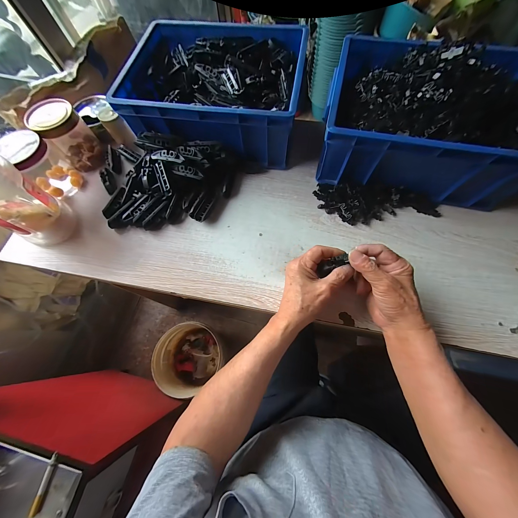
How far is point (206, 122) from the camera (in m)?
0.41
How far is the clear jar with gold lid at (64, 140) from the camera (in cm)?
45.8
